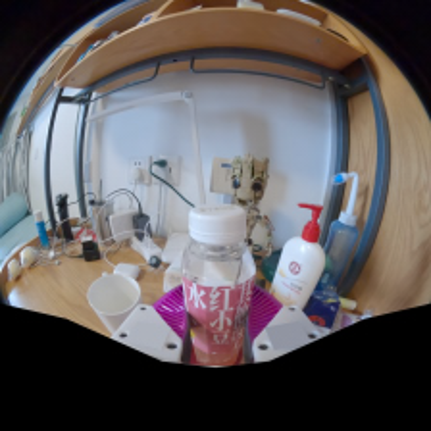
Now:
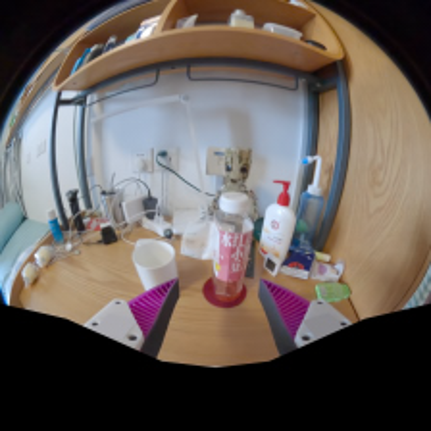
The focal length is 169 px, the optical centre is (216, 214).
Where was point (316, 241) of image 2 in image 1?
[342, 284]
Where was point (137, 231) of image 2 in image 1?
[124, 252]
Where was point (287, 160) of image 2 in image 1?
[313, 179]
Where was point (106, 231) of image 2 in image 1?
[88, 246]
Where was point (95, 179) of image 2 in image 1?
[92, 186]
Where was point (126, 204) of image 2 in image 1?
[112, 219]
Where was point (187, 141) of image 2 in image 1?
[191, 149]
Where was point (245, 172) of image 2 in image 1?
[258, 190]
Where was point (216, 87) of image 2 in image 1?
[228, 87]
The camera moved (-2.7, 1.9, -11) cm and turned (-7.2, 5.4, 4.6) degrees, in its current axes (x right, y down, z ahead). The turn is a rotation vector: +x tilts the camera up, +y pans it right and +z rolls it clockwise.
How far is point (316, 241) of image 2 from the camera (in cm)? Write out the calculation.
Match in image 1: (342, 284)
Lens distortion: too large to triangulate
Estimated depth: about 40.0 cm
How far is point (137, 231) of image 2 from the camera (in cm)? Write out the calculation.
Match in image 1: (124, 252)
Lens distortion: too large to triangulate
Estimated depth: about 48.7 cm
